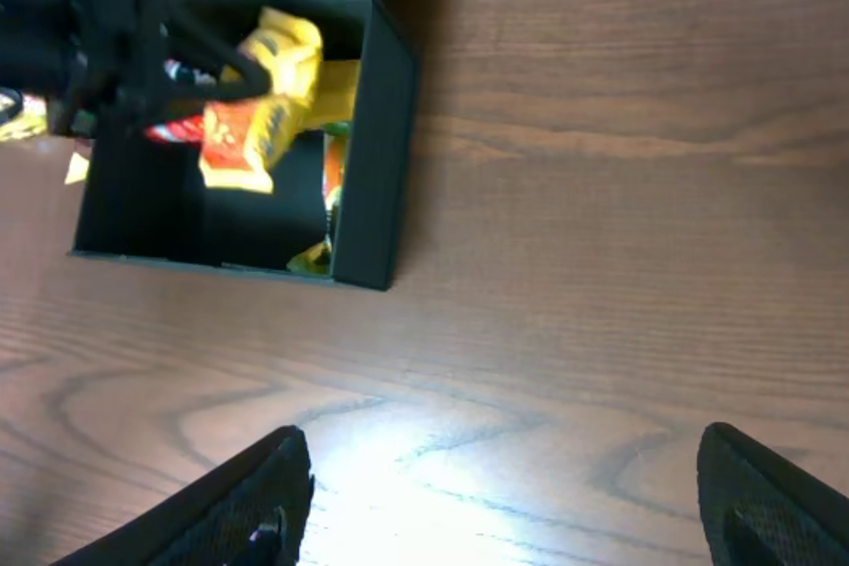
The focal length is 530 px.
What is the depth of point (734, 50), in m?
0.36
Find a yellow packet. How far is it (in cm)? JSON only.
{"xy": [251, 128], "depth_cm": 30.8}
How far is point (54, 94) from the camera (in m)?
0.25
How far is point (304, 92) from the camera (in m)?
0.33
